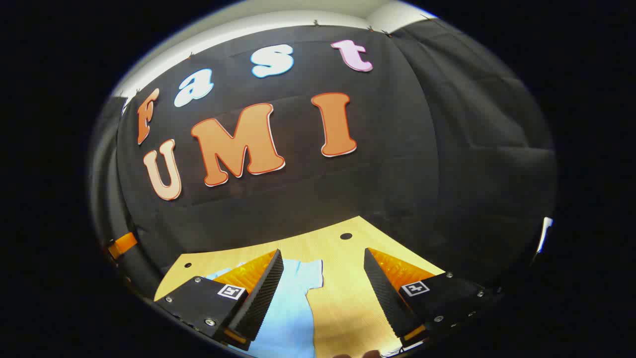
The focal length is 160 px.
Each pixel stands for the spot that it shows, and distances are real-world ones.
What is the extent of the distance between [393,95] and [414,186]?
19.71 inches

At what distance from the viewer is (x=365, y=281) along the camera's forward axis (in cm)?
34.4

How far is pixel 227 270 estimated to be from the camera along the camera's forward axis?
47.7cm

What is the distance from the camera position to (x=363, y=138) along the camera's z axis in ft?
2.121

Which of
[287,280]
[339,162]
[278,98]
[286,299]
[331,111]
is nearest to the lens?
[286,299]

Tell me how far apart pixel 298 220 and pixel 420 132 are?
2.306 feet

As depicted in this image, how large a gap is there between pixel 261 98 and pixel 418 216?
0.881 metres

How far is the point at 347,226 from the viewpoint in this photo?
0.702 meters

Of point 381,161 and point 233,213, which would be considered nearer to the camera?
point 233,213

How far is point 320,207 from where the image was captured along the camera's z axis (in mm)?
692

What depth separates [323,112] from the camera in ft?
1.855

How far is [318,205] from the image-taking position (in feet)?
2.260

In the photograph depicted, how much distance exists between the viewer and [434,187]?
55.2 cm

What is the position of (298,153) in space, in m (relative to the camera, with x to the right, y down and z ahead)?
(-0.077, -0.128, 0.593)

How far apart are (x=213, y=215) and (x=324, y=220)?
50.8 centimetres

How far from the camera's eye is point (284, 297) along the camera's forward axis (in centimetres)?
33.2

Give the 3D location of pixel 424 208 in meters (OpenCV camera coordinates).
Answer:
(0.479, 0.130, 0.606)

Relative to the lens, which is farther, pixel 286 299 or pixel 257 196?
pixel 257 196

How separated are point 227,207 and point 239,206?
54 mm

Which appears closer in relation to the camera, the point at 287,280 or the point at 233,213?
the point at 287,280

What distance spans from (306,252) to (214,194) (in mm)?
456

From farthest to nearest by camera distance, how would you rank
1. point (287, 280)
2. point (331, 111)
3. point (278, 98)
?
point (331, 111) > point (278, 98) > point (287, 280)

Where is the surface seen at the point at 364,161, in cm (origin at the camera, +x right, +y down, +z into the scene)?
(20.5, -10.7, 68.4)
